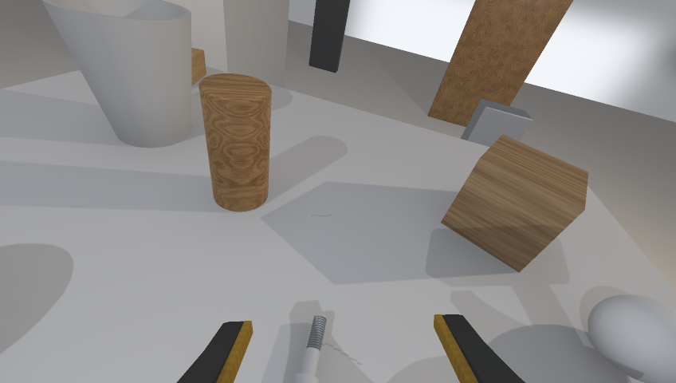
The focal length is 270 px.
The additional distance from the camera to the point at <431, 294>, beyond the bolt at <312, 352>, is 3.9 centimetres.
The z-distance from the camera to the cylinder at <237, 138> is 13.4 centimetres.
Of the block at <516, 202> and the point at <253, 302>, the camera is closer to the point at <253, 302>.
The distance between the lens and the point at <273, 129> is 25.1 centimetres.
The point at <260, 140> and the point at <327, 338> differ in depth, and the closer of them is the point at <327, 338>.
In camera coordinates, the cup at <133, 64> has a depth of 15.7 centimetres.
